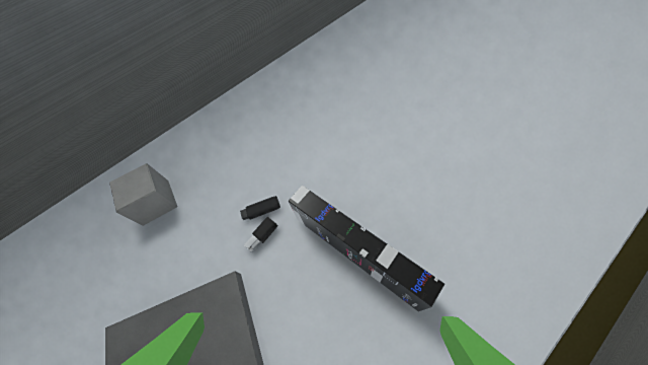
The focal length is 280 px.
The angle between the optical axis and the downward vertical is 29 deg.
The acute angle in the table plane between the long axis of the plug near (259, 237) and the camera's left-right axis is 52 deg.
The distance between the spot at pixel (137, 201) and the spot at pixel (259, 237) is 14.2 centimetres.
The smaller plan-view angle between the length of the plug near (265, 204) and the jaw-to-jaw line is 21 deg.
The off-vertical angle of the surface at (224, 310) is 90 deg.
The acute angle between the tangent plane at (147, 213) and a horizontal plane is 90 deg.
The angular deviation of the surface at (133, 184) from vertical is 90 deg.
